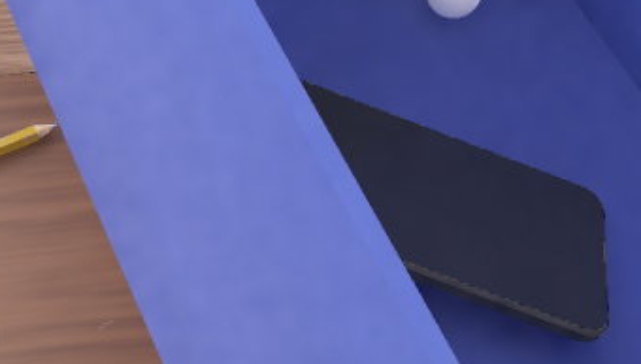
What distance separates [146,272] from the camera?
409 mm

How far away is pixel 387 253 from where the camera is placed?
0.225m

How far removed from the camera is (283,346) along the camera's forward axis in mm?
292

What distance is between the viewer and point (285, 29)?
0.517 m

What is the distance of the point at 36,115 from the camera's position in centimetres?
47.3

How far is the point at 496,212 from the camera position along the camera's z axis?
18.48 inches
